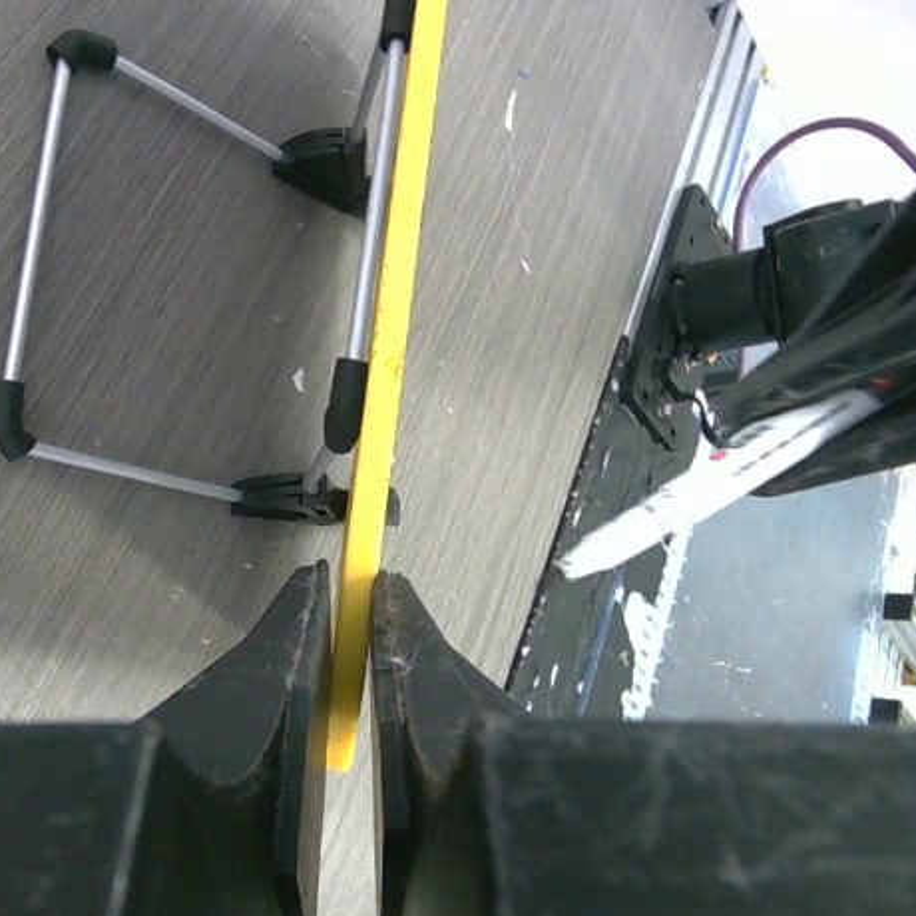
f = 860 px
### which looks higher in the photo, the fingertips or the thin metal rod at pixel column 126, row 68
In the photo, the thin metal rod at pixel column 126, row 68 appears higher than the fingertips.

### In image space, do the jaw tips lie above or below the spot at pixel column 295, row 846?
In the 2D image, the jaw tips are above the spot at pixel column 295, row 846.

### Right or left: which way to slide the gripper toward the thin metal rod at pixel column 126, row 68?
Should be left.

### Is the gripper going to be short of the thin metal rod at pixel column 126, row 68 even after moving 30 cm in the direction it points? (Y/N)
N

